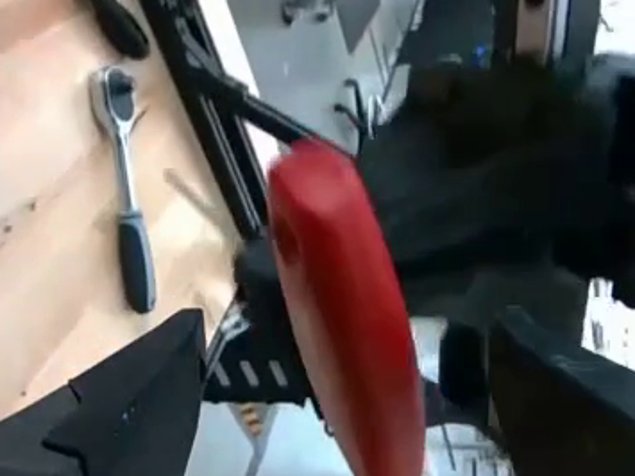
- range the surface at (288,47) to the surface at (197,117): 2588 mm
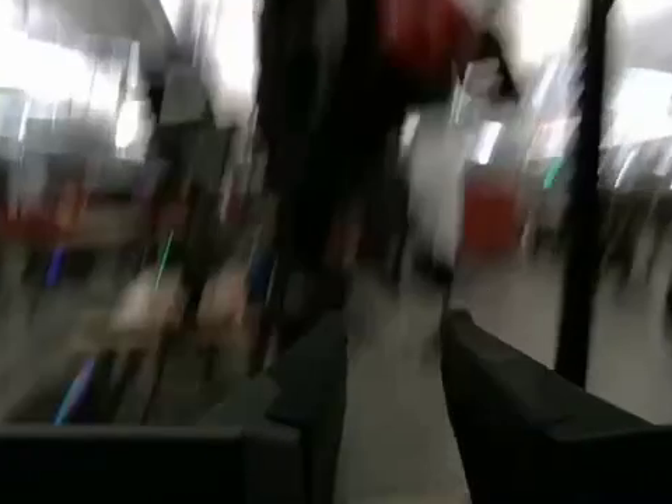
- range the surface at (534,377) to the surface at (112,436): 61 mm
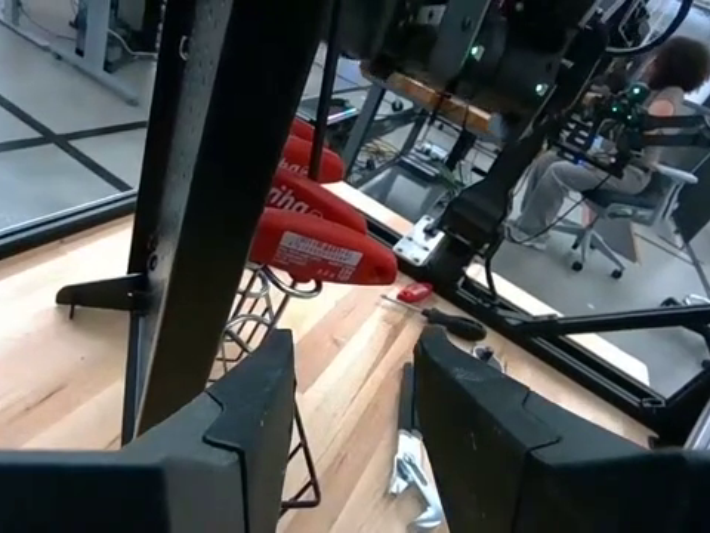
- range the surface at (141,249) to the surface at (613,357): 721 mm
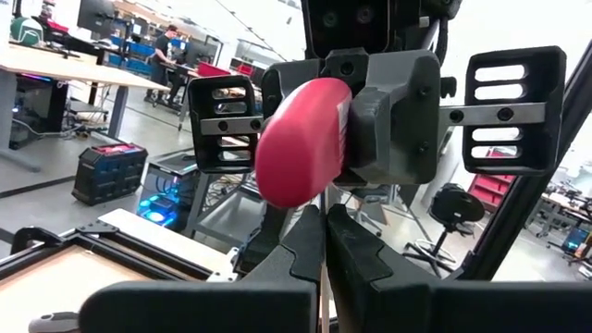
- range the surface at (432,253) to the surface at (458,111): 3591 mm
